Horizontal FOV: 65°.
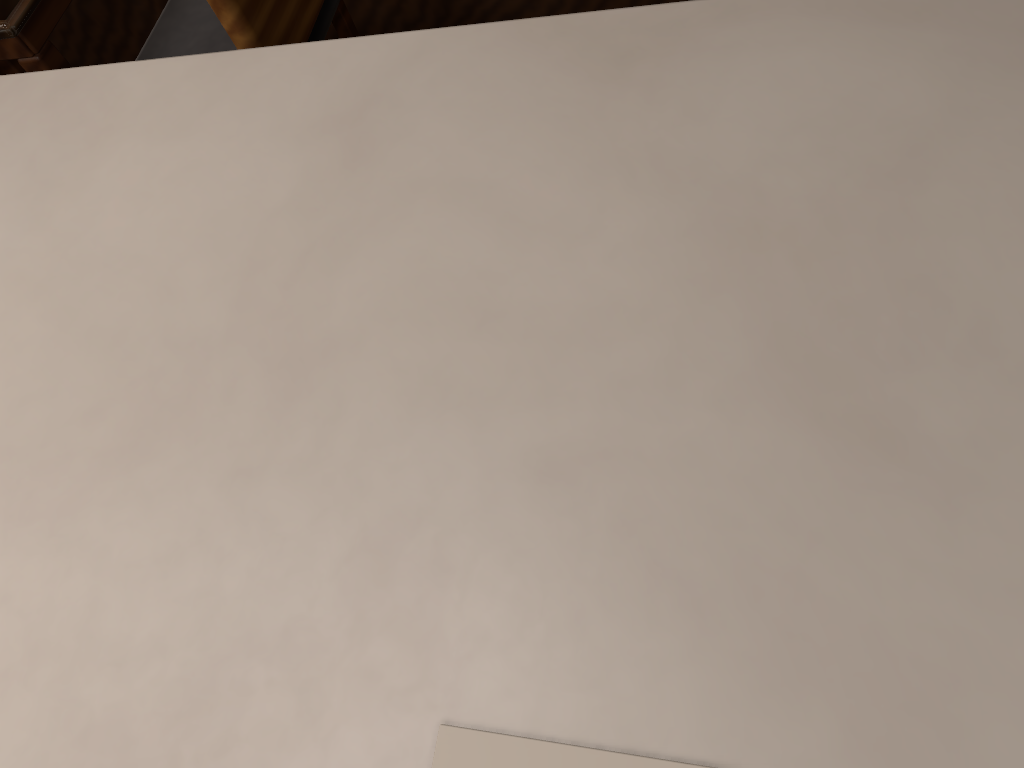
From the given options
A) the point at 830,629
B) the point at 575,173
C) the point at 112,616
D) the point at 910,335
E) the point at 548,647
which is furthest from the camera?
the point at 575,173

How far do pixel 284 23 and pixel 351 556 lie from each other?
1184mm

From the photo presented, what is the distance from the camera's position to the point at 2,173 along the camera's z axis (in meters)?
1.102

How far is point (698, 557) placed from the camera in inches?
24.26

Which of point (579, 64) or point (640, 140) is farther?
point (579, 64)

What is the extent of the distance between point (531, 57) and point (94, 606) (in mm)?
751

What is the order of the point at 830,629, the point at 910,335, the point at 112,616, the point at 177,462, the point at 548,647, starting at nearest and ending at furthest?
1. the point at 830,629
2. the point at 548,647
3. the point at 910,335
4. the point at 112,616
5. the point at 177,462

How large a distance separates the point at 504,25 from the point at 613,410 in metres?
0.567

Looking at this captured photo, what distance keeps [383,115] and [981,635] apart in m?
0.807

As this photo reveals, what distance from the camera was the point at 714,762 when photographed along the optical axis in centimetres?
54.5

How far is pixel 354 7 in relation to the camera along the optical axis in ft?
6.702

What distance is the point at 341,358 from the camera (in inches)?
31.40

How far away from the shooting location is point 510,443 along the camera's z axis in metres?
0.705

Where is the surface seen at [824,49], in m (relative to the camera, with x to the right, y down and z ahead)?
(0.331, -0.354, 0.847)

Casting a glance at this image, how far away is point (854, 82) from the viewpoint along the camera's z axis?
0.814 meters

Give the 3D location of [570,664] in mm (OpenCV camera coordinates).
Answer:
(44, 210, 600)

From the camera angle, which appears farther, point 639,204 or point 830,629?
point 639,204

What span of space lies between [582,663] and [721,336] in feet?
0.997

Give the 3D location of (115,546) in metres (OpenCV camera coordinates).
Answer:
(-0.373, 0.153, 0.751)

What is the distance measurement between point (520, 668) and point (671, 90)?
2.035ft

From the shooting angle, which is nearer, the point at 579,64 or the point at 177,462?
the point at 177,462

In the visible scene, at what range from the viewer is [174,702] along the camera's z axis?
66.1cm

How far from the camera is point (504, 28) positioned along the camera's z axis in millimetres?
994
